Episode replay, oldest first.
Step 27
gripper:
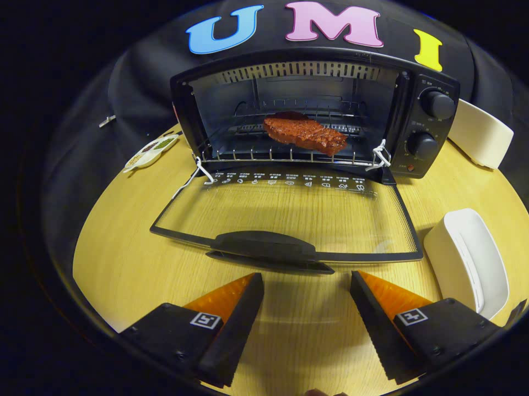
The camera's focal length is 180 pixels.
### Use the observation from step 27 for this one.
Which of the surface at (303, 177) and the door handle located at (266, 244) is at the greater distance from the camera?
surface at (303, 177)

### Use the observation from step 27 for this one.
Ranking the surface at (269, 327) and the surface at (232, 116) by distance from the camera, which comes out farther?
surface at (232, 116)

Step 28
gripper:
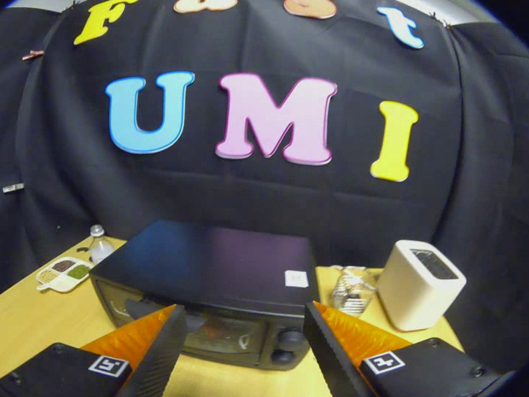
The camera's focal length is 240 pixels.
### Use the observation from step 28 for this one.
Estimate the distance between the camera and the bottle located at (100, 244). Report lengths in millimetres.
434

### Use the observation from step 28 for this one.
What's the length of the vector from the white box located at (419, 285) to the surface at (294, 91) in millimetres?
681

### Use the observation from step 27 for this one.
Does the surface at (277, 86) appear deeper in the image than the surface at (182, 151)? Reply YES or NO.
NO.

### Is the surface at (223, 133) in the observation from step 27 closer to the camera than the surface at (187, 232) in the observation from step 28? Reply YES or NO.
YES.

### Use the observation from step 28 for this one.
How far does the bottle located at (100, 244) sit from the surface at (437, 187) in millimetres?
1119

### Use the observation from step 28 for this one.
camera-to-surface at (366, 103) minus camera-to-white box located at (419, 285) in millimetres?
320

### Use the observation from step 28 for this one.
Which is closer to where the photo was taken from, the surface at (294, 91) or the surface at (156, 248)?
surface at (156, 248)

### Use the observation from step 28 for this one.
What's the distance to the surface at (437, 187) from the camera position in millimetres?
772

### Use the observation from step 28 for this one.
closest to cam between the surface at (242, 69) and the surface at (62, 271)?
surface at (62, 271)

